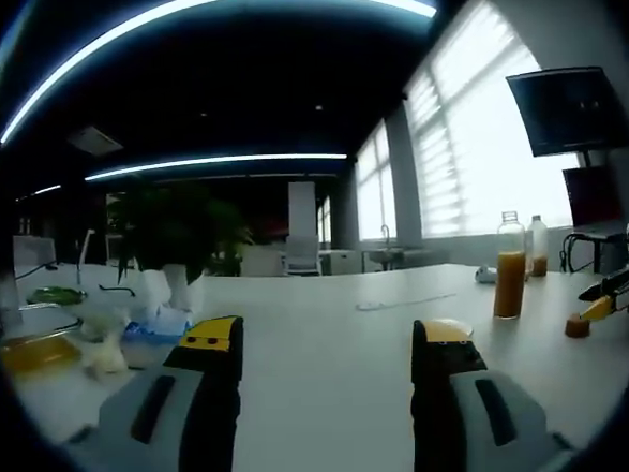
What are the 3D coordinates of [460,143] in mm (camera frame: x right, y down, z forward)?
(1203, -749, 1473)

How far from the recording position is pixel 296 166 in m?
4.894

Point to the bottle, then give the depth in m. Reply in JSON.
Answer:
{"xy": [509, 266], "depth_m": 0.305}

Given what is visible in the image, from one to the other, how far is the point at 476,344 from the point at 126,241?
2.038 feet

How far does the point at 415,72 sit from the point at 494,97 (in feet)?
4.134

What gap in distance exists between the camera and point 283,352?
31.9 centimetres

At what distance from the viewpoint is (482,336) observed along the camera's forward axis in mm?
268

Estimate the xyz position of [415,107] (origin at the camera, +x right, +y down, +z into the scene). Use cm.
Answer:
(112.7, -142.3, 206.3)

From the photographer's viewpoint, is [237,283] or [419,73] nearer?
[237,283]

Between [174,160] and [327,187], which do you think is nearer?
[174,160]

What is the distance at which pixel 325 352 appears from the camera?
1.043 feet

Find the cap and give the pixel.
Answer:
[578,326]

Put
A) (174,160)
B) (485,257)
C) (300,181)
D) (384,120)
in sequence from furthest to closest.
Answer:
1. (300,181)
2. (174,160)
3. (384,120)
4. (485,257)

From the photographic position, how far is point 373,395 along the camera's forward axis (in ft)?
0.644

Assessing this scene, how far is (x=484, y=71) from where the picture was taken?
96.6 centimetres

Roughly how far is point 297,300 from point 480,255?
1434 mm

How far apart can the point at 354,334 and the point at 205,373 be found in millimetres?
363

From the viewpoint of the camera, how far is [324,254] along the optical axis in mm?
3224

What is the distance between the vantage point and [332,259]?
3.081m
